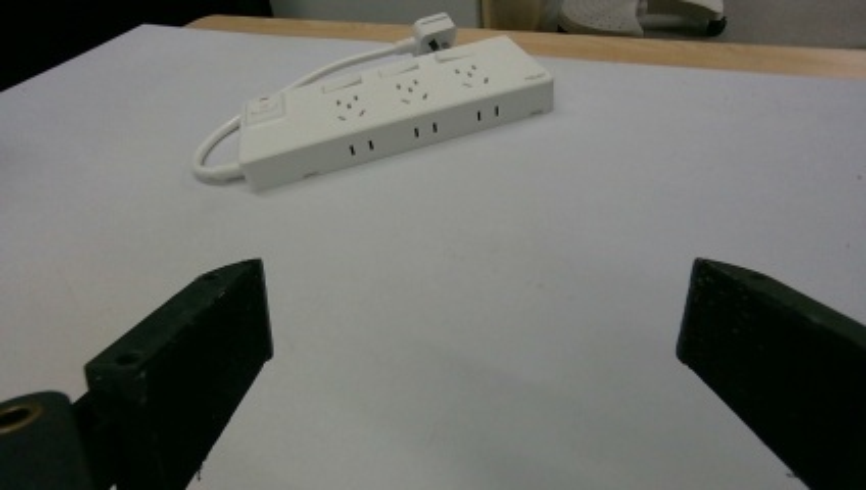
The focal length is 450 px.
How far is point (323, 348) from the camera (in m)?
0.201
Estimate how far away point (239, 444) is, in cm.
17.4
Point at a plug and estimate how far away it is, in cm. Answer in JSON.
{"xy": [434, 29], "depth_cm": 36.2}
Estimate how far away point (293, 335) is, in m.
0.208
